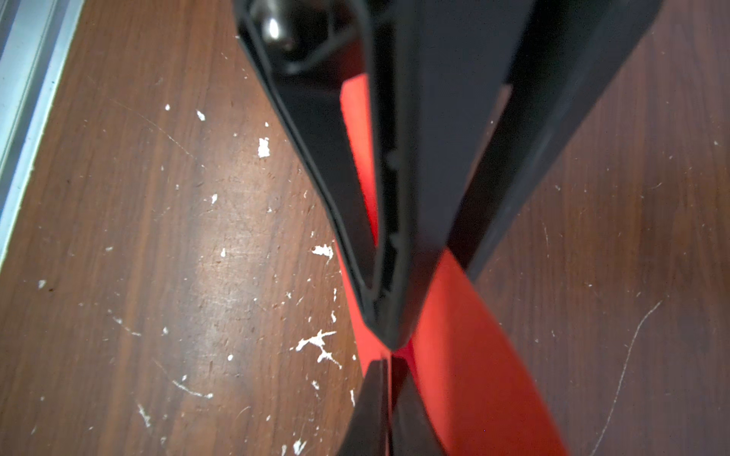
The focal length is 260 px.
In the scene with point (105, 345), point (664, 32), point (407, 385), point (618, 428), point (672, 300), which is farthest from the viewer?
point (664, 32)

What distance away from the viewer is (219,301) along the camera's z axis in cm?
17.4

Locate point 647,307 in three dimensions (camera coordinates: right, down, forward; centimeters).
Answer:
(22.5, 6.1, 21.2)

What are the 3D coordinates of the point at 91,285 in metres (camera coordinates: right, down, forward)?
(-0.187, 0.034, 0.167)

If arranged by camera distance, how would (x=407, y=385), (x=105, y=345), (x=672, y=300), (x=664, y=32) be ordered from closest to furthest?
(x=407, y=385) → (x=105, y=345) → (x=672, y=300) → (x=664, y=32)

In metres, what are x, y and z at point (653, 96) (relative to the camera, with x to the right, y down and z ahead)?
(0.269, -0.121, 0.248)

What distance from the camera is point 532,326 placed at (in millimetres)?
198

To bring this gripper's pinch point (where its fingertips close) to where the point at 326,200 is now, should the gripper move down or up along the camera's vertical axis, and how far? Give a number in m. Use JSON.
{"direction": "up", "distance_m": 0.058}

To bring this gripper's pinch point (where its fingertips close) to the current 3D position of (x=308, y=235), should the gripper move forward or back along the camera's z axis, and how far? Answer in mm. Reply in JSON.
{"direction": "forward", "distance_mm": 92}

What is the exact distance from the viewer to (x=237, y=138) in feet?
0.633

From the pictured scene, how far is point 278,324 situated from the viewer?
0.176 m

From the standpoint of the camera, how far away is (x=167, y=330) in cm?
16.8

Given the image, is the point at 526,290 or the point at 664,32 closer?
the point at 526,290

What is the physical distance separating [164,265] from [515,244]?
25.9cm

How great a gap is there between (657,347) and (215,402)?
336mm

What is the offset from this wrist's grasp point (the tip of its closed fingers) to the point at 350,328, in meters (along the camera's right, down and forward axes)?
(-0.019, 0.015, 0.086)

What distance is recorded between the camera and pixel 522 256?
8.10 inches

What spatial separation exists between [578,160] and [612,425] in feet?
0.653

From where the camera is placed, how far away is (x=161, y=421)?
161mm

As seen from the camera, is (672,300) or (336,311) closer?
(336,311)

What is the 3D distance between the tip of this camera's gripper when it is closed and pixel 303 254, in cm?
11.0

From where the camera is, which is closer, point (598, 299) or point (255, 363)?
point (255, 363)

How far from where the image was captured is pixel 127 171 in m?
0.180

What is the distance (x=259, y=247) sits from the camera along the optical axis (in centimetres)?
18.2

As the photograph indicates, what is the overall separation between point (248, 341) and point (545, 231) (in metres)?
0.240

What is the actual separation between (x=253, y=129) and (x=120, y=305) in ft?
0.466

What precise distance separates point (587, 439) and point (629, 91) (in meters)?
0.289
